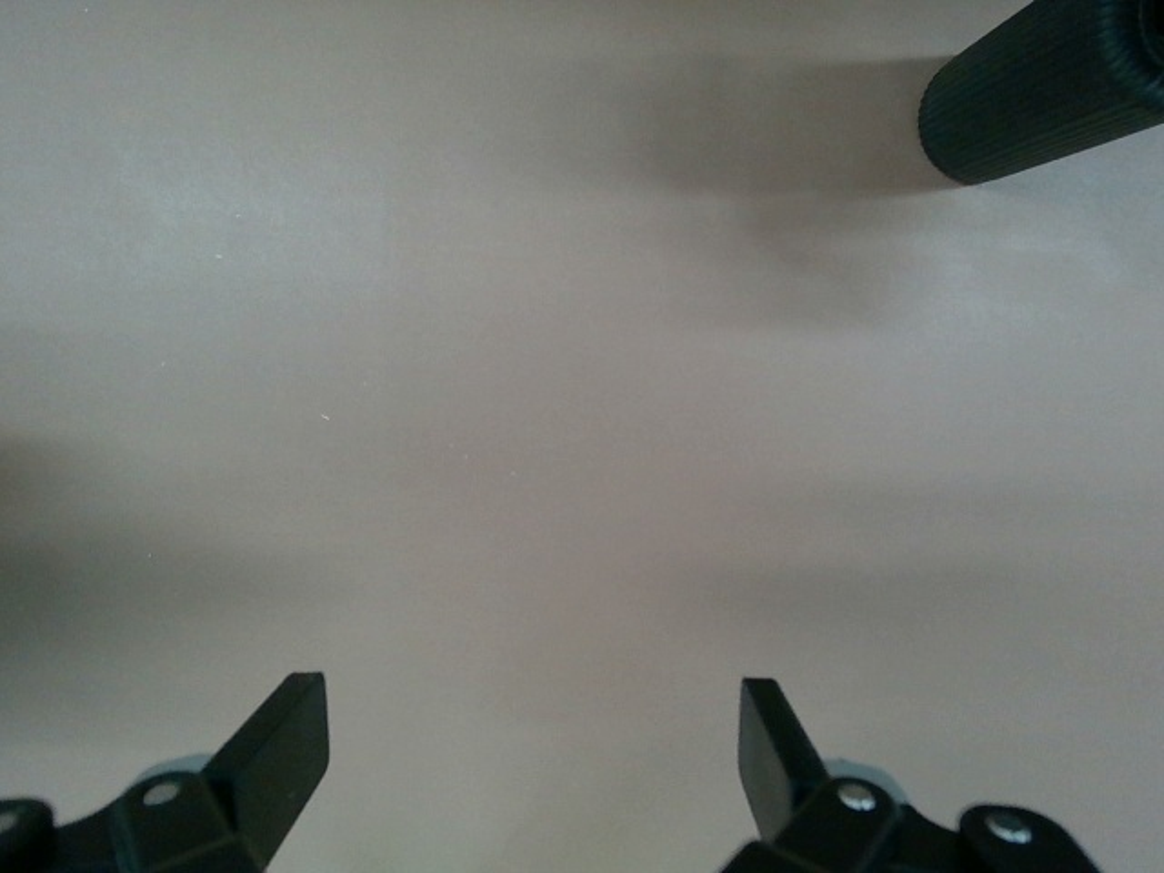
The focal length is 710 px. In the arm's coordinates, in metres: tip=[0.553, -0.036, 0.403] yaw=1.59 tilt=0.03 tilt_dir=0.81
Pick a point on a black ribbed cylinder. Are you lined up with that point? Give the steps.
Black ribbed cylinder: at (1064, 80)
Where the gripper would land: (559, 446)
Offset right in the picture ≈ 0.269 m
Offset up in the picture ≈ 0.216 m
Picture right, in the arm's axes = (cos(yaw), sin(yaw)) = (cos(1.59), sin(1.59)) = (-0.019, 1.000)
Picture up, in the arm's axes = (-sin(yaw), cos(yaw)) = (-1.000, -0.019)
Move = offset right × picture right + offset up × picture up = 0.269 × (-0.019, 1.000) + 0.216 × (-1.000, -0.019) = (-0.221, 0.265) m
Goal = tip + move = (0.553, -0.036) + (-0.221, 0.265) = (0.332, 0.229) m
Distance to move = √((-0.221)² + 0.265²) = 0.345 m
Lined up (within 0.02 m)? 0.345 ≥ 0.02, so no
